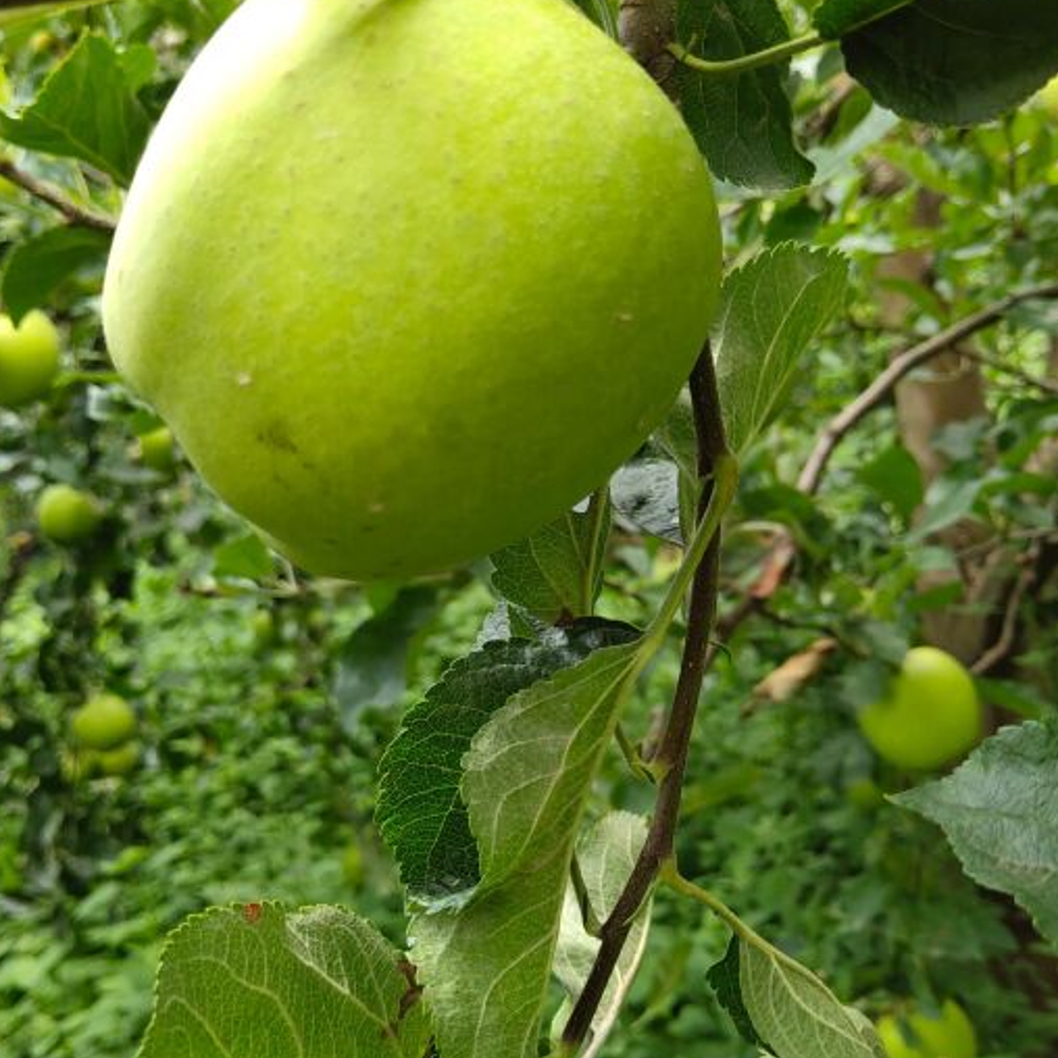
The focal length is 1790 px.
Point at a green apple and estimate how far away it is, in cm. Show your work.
Location: (415, 265)
Endpoints: (221, 490), (609, 40)
Apparent size = sqrt((609 - 221)^2 + (490 - 40)^2) = 594 px
Physical size: about 7.2 cm
Distance from the camera = focal length * physical size / apparent size = 1790 * 7.2 / 594 = 21.7 cm
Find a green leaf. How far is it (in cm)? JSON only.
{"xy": [513, 904], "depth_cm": 24.5}
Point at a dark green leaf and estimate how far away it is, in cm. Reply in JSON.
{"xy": [744, 96], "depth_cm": 28.6}
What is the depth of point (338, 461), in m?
0.215
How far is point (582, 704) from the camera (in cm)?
24.6
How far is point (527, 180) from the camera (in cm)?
21.1
